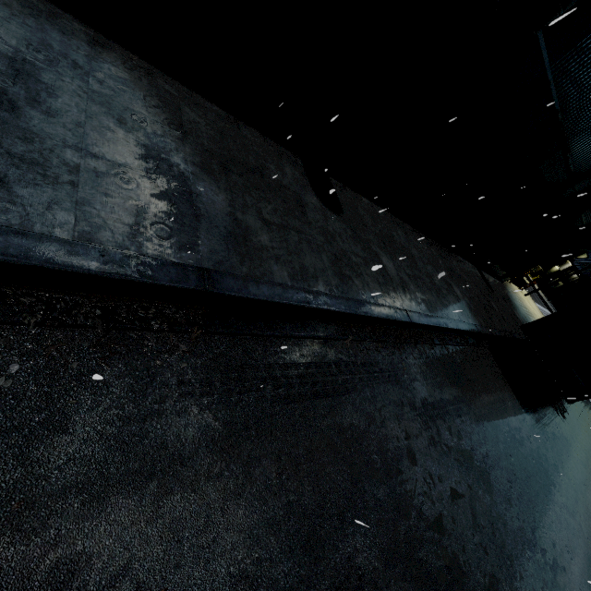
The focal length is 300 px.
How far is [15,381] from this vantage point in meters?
2.16

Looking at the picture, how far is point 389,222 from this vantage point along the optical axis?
9.69m

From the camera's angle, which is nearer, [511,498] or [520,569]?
[520,569]

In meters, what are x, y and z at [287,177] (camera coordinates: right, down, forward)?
(-0.17, -2.51, 6.30)

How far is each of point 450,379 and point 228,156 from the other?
7.00 m

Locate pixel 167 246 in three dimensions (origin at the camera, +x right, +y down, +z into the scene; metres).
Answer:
(-1.44, -0.56, 3.33)

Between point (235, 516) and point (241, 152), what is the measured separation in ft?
18.0

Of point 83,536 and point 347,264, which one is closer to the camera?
point 83,536

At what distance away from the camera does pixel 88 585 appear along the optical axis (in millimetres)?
1903

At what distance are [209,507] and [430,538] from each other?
342cm

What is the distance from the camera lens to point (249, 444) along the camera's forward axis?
3.08 m

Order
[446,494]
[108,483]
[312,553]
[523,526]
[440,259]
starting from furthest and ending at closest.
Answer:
[440,259]
[523,526]
[446,494]
[312,553]
[108,483]

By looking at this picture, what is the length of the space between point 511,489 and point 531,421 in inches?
184

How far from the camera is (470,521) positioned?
16.1 feet

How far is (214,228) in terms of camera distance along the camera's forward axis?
3992 mm

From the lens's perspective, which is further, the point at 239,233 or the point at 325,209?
the point at 325,209

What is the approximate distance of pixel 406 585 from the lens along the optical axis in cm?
347

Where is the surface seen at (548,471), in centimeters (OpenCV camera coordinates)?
(728, 507, 852)

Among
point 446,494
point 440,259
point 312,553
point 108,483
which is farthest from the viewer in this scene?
point 440,259

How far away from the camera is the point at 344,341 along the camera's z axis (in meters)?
5.14

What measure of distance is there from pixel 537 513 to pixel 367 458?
5.86 meters

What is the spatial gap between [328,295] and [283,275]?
3.10 feet

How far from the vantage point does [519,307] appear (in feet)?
65.4
